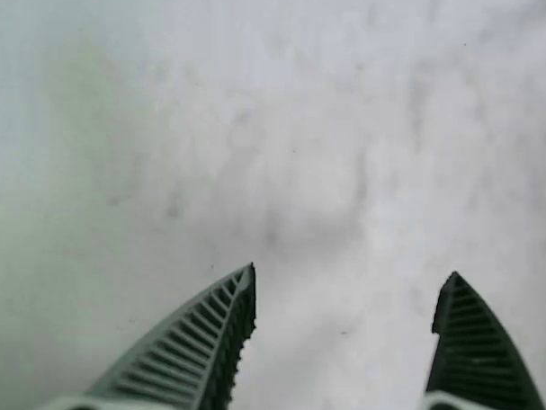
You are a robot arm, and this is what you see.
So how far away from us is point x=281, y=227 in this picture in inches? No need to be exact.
approximately 7 in

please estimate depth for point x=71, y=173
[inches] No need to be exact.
approximately 7 in

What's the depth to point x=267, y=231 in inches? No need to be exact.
approximately 7 in

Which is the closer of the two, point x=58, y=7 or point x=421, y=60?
point x=421, y=60

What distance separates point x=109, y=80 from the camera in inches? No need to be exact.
approximately 7 in

